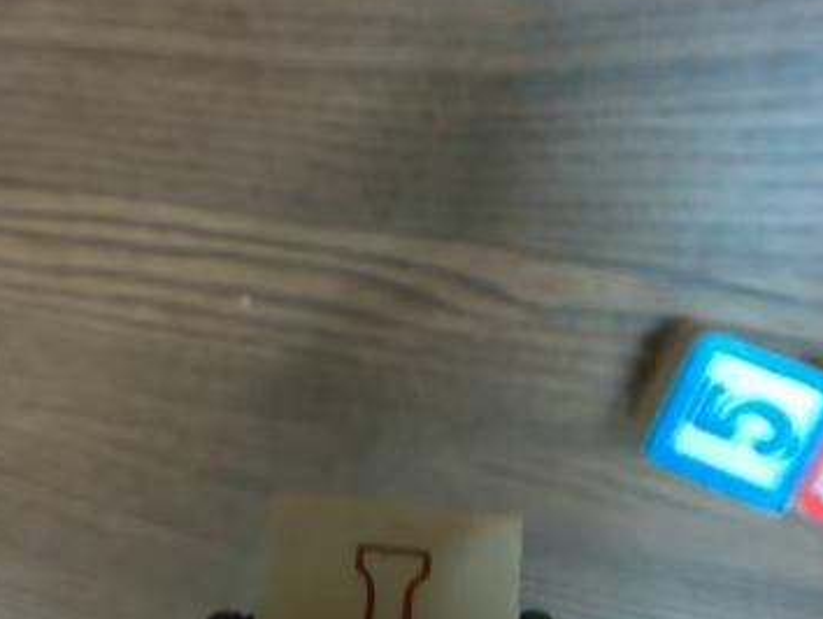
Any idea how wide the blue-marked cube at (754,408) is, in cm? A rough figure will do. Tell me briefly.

Measured across, the blue-marked cube at (754,408) comes to 3 centimeters.

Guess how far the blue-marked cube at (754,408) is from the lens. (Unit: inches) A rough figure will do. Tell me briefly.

The distance between the lens and the blue-marked cube at (754,408) is 6 inches.

